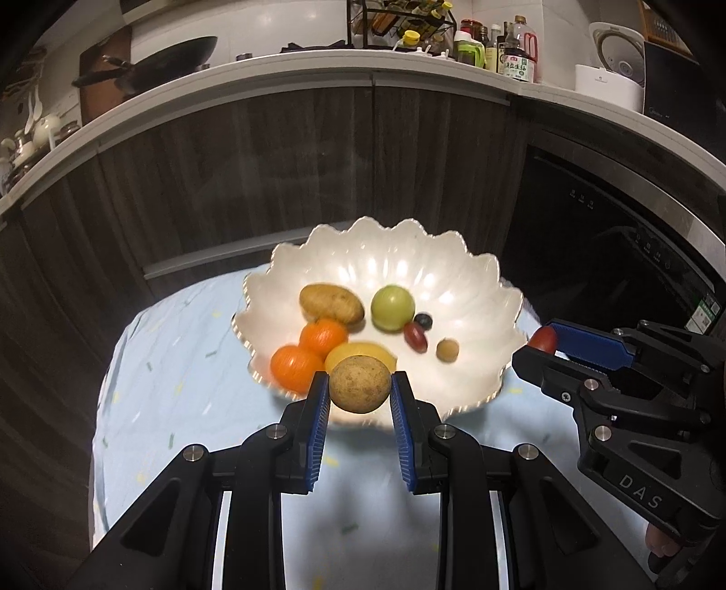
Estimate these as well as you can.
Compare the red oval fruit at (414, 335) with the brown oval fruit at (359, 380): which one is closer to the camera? Should be the brown oval fruit.
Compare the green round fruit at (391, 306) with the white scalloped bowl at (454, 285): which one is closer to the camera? Should be the green round fruit.
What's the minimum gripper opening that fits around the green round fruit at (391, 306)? Something like 4.6 centimetres.
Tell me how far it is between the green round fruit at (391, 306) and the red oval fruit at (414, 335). Around 3.7 centimetres.
